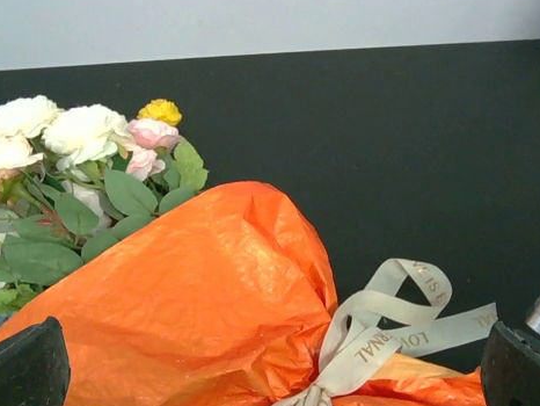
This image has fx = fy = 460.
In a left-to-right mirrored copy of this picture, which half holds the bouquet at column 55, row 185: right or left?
right
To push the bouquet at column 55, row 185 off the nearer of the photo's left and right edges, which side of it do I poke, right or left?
right
